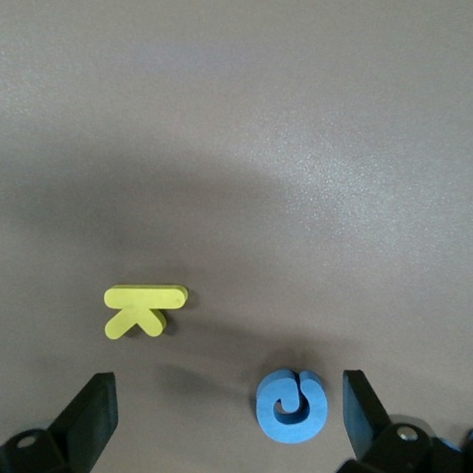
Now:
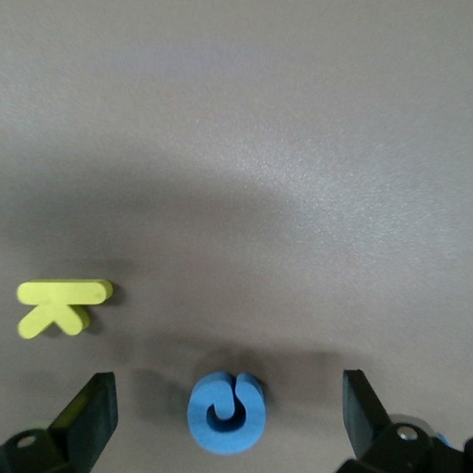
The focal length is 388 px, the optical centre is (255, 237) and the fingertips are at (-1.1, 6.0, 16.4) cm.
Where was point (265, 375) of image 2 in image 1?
[325, 372]
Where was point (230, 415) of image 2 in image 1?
[295, 408]
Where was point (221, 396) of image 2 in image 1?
[287, 392]
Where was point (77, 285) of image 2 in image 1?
[158, 291]
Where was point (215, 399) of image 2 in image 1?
[281, 394]
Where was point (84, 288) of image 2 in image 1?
[164, 294]
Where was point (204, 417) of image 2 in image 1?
[271, 410]
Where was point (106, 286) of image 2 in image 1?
[184, 292]
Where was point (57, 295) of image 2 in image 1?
[140, 300]
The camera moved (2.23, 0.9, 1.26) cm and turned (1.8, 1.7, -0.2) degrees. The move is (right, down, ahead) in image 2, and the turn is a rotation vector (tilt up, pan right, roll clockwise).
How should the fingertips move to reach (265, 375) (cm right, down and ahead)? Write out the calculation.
Match in image 1: (325, 372)
Lens distortion: small
Corrected for the turn = (325, 372) rotated by (-1.8, -1.7, 0.2) degrees = (313, 385)
Disparity in x = 313 - 265 = 48 px
Pixels from centre = 313 - 255 = 58 px
Depth = (focal length · move right - pixels from centre · move ahead) / disparity = (388 · 2.23 - 58 · 1.26) / 48 = (865.24 - 73.08) / 48 = 792.16 / 48 = 16.5 cm
Right of the camera = (x - centre x) · depth / focal length = (265 - 255) · 16.5 / 388 = 0.4 cm
Down from the camera = (y - centre y) · depth / focal length = (375 - 237) · 16.5 / 388 = 5.9 cm
From the fingertips = (right, down, depth) - fingertips = (0.4, 5.9, 16.5) - (-1.1, 6.0, 16.4) = (1.5, -0.1, 0.1) cm
Between the fingers? yes
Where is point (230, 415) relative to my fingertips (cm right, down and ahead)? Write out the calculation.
Match in image 1: (295, 408)
Lens distortion: small
Corrected for the turn = (295, 408) rotated by (-1.8, -1.7, 0.2) degrees = (283, 422)
Disparity in x = 283 - 230 = 53 px
Pixels from centre = 283 - 255 = 28 px
Depth = (focal length · move right - pixels from centre · move ahead) / disparity = (388 · 2.23 - 28 · 1.26) / 53 = (865.24 - 35.28) / 53 = 829.96 / 53 = 15.7 cm
Right of the camera = (x - centre x) · depth / focal length = (230 - 255) · 15.7 / 388 = -1.0 cm
Down from the camera = (y - centre y) · depth / focal length = (415 - 237) · 15.7 / 388 = 7.2 cm
From the fingertips = (right, down, depth) - fingertips = (-1.0, 7.2, 15.7) - (-1.1, 6.0, 16.4) = (0.1, 1.2, -0.7) cm
Between the fingers? maybe
